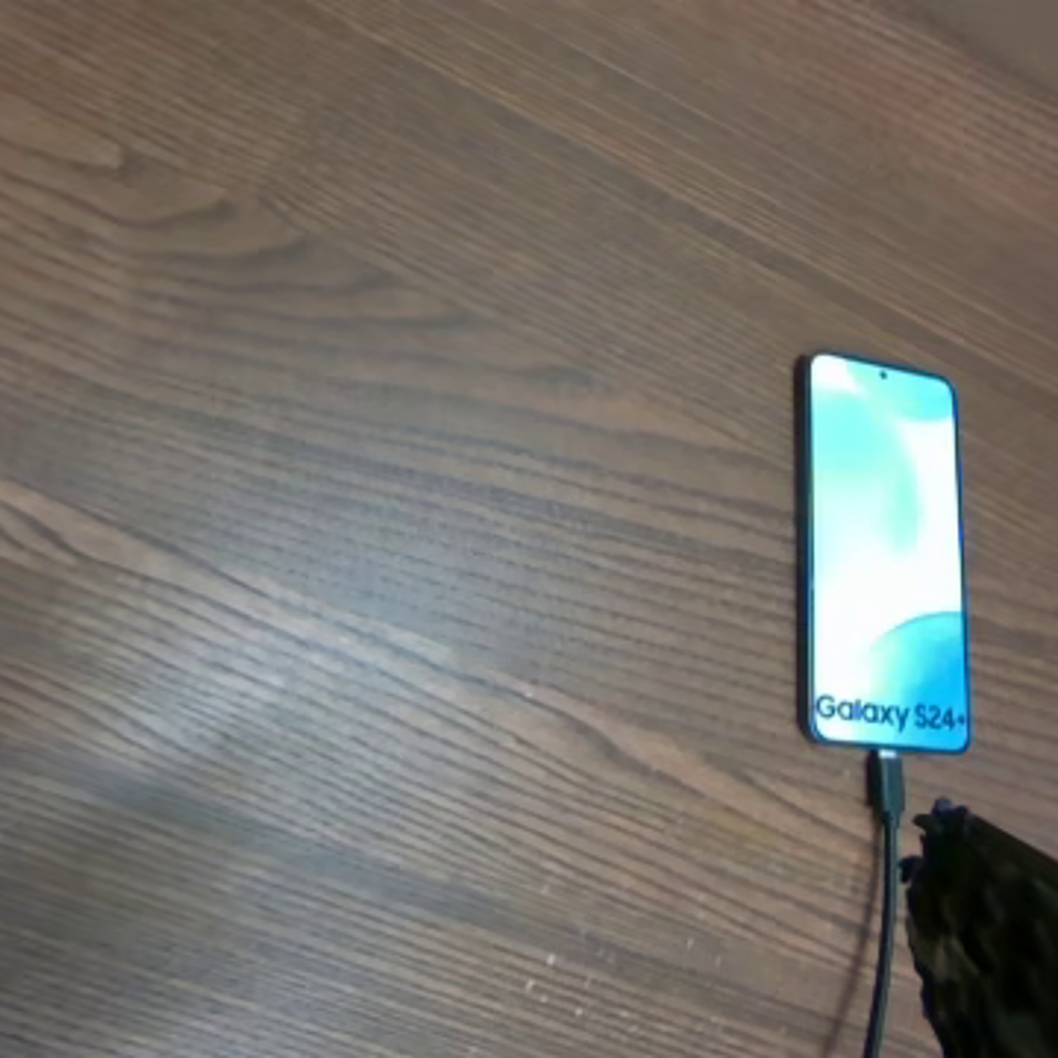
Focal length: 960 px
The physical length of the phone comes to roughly 15.6 cm.
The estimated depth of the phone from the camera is 36.6 cm.
